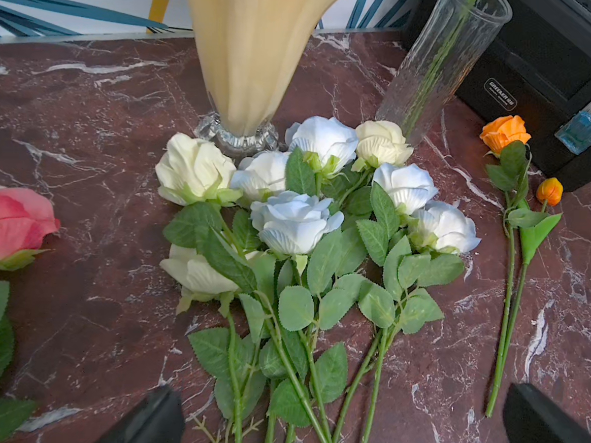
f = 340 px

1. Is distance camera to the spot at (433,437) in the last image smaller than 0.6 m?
Yes
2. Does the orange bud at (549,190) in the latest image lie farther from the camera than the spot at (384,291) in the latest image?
Yes
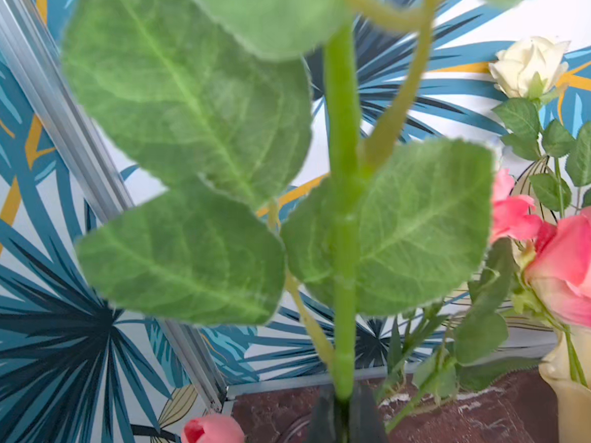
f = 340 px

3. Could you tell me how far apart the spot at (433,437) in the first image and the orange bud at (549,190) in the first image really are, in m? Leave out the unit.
0.388
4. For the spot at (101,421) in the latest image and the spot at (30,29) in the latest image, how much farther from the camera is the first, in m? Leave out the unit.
0.068
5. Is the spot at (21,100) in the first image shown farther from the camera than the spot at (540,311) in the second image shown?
Yes
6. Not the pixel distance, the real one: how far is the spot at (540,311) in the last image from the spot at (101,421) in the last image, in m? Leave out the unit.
0.488
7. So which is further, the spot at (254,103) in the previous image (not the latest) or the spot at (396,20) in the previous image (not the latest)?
spot at (396,20) in the previous image (not the latest)
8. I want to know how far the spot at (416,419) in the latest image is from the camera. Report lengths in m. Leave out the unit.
0.525
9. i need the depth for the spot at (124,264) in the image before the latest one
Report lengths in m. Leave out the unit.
0.331
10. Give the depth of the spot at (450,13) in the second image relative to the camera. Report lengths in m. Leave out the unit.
0.348
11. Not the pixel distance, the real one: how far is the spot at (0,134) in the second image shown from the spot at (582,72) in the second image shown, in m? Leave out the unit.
0.636
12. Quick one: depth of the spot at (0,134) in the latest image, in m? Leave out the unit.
0.374
